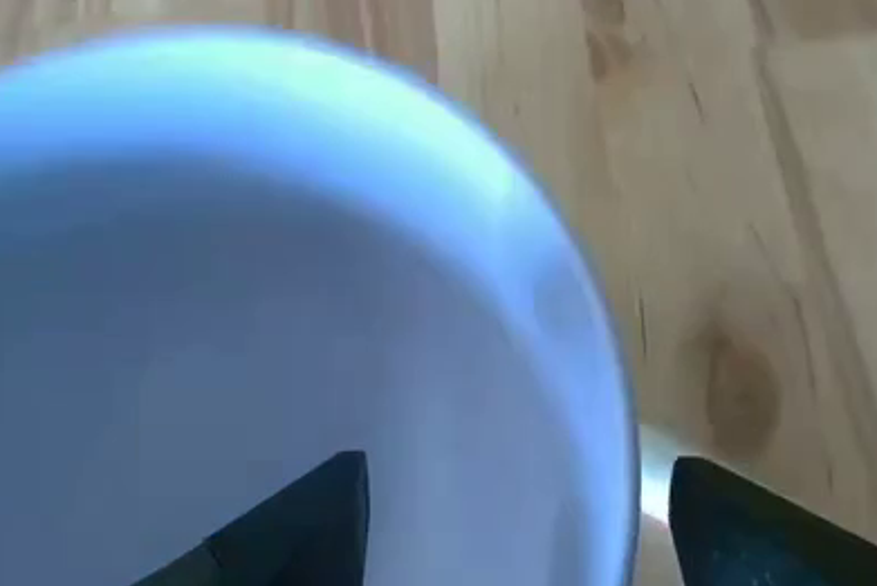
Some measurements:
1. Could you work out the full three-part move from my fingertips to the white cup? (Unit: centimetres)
left: 10 cm, up: 1 cm, forward: 4 cm
